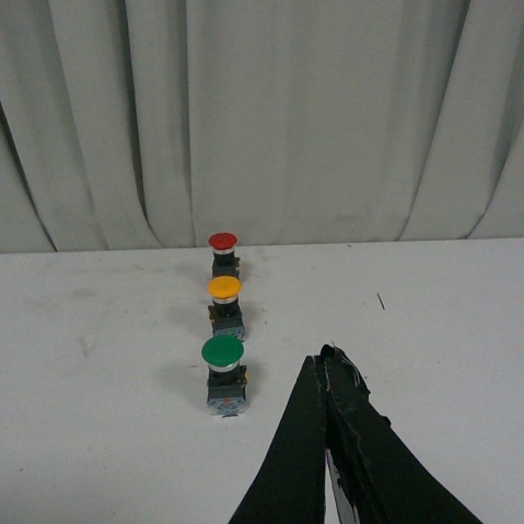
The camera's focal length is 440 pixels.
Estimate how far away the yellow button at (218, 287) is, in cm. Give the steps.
Real size ~ 3.6 cm
Opposite edges: (207, 287), (240, 287)
Size in pixels = 240 - 207 = 33 px
Distance = focal length * real size / size in pixels = 440 * 3.6 / 33 = 48.0 cm
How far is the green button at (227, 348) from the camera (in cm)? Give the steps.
Real size ~ 3.5 cm
Opposite edges: (205, 359), (240, 342)
Size in pixels = sqrt((240 - 205)**2 + (359 - 342)**2) = 39 px
Distance = focal length * real size / size in pixels = 440 * 3.5 / 39 = 39.5 cm
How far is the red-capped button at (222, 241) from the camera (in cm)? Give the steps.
Real size ~ 3.6 cm
Opposite edges: (209, 241), (236, 241)
Size in pixels = 236 - 209 = 27 px
Distance = focal length * real size / size in pixels = 440 * 3.6 / 27 = 58.7 cm
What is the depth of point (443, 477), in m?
0.362
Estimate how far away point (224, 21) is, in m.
0.508
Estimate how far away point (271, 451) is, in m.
0.071
